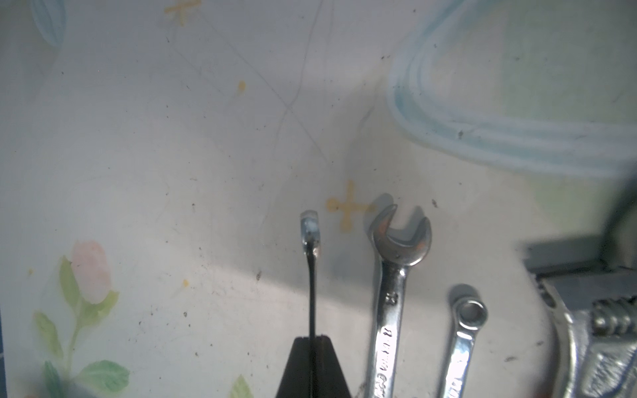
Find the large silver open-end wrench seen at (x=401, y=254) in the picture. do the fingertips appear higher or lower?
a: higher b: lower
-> b
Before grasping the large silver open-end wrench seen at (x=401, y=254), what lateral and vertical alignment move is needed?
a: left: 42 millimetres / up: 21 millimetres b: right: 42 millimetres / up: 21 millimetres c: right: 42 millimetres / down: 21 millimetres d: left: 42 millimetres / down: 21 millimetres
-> b
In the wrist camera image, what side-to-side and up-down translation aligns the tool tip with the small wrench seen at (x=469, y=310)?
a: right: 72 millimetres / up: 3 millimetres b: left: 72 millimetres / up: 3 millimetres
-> a
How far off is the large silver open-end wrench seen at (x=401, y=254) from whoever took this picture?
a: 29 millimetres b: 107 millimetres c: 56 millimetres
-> b
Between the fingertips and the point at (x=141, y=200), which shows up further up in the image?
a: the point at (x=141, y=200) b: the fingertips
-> a
